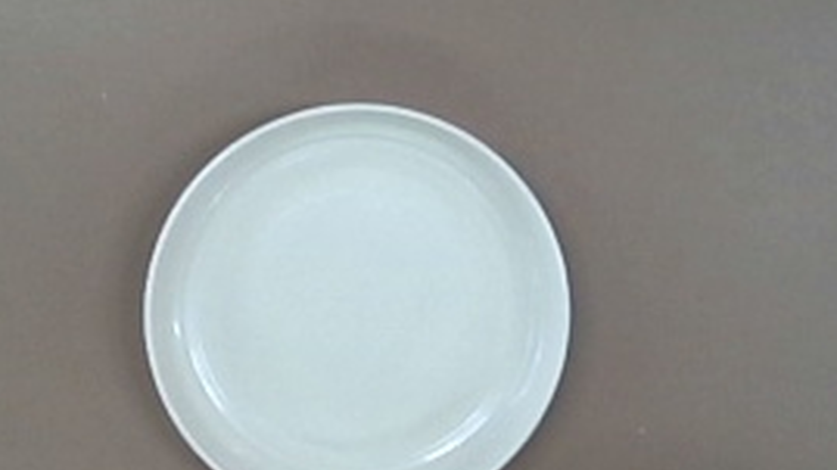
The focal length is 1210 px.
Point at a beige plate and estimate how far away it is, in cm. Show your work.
Location: (359, 312)
Opposite edges: (144, 314), (570, 314)
Apparent size = 570 - 144 = 426 px
Physical size: about 20.0 cm
Distance from the camera = focal length * physical size / apparent size = 1210 * 20.0 / 426 = 56.8 cm
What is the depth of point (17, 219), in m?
0.581
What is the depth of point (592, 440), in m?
0.595
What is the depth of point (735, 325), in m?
0.587
